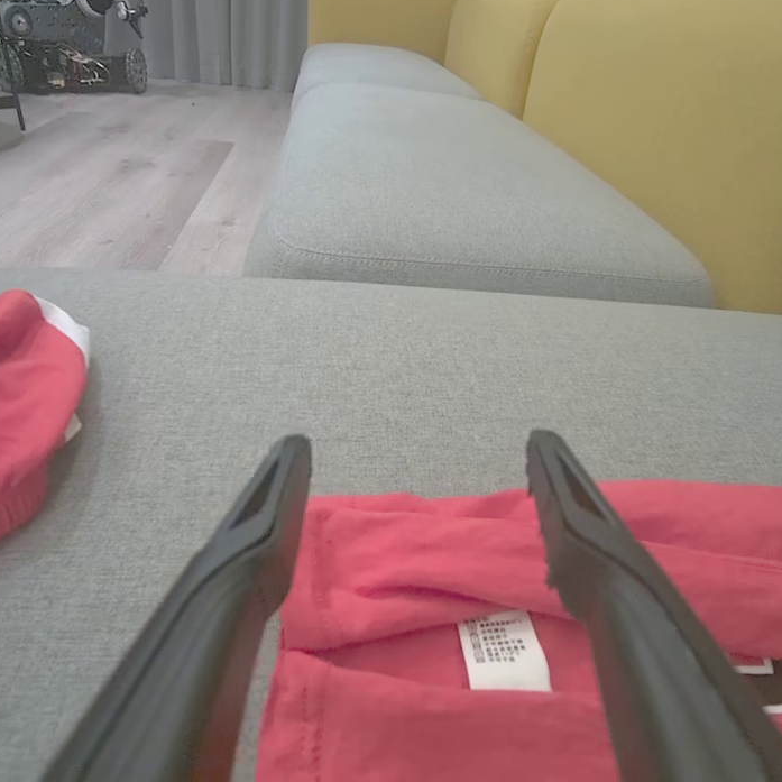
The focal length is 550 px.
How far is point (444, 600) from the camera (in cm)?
18.5
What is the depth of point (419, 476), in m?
0.247
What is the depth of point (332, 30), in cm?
246.5
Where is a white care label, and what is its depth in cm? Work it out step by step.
Position in the image: (507, 665)
Edge pixels: (466, 664), (541, 648)
Apparent size = sqrt((541 - 466)^2 + (664 - 648)^2) = 77 px
Physical size ≈ 2.6 cm
Distance = focal length * physical size / apparent size = 550 * 2.6 / 77 = 18.6 cm
